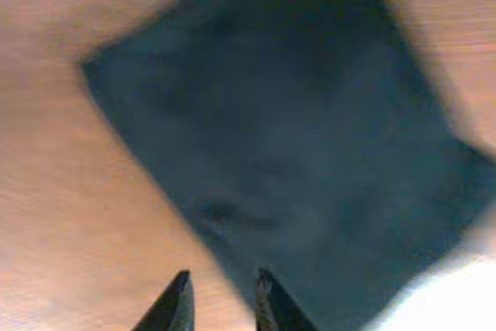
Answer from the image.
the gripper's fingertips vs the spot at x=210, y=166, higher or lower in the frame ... Lower.
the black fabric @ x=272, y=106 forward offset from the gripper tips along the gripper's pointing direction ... 16cm.
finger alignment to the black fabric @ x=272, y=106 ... 3cm to the right, 2cm up.
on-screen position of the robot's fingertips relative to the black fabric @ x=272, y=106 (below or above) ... Below.
